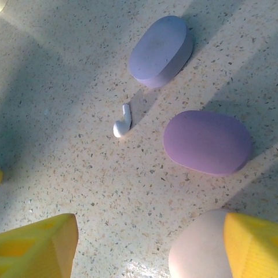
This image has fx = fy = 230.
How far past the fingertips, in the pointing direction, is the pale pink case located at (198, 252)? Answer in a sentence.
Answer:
Counting only the direction the gripper points, the pale pink case located at (198, 252) is ahead of the jaw tips by 2.5cm.
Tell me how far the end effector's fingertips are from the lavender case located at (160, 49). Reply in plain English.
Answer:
Straight-line range from the fingertips to the lavender case located at (160, 49): 13.9cm.
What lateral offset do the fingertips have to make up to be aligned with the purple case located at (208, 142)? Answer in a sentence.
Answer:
To line the gripper up with the purple case located at (208, 142), it needs to move 3.8cm to the right.
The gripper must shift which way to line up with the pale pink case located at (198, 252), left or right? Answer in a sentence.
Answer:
Aligning the TCP with the pale pink case located at (198, 252) requires a shift to the right.
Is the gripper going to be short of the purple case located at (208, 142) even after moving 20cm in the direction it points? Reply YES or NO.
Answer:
NO
